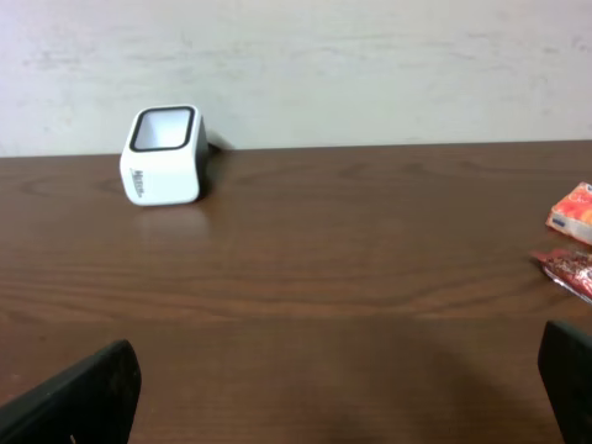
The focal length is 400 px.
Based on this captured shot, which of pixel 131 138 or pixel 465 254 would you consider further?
pixel 131 138

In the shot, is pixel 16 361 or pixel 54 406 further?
pixel 16 361

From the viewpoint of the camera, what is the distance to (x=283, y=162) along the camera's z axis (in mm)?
578

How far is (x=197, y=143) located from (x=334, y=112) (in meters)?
0.201

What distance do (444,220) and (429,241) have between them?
44 mm

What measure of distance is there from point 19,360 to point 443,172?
48.0 centimetres

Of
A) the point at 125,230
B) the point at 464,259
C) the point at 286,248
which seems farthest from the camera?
the point at 125,230

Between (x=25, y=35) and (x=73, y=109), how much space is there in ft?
0.345

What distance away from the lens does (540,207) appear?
0.426 meters

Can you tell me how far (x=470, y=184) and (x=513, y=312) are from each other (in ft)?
0.706

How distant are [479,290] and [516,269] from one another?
4.9 centimetres

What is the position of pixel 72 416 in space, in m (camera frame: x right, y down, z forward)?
(-0.041, 0.036, 0.076)

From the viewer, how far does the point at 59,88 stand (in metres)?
0.599

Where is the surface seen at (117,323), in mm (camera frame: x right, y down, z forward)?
(-147, 85, 344)

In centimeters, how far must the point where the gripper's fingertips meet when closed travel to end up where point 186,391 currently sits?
22.2

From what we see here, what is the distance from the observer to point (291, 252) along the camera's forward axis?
402 millimetres

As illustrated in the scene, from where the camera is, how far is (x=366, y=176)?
521mm

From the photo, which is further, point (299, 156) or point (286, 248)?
point (299, 156)

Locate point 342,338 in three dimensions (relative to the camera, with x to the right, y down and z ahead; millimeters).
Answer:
(36, 90, 307)

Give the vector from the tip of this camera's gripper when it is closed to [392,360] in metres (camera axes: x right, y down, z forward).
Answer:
(0.063, 0.066, 0.190)

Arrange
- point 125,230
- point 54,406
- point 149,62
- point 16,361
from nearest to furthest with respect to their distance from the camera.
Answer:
point 54,406 → point 16,361 → point 125,230 → point 149,62

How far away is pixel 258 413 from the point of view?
0.864 ft

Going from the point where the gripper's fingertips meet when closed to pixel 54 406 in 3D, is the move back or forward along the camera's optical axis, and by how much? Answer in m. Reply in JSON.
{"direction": "back", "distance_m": 0.023}

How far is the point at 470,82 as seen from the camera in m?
0.526

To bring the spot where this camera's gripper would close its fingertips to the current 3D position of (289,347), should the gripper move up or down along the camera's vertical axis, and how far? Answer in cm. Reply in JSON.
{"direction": "down", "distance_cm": 6.1}

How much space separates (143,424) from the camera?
0.266m

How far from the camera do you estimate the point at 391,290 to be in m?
0.343
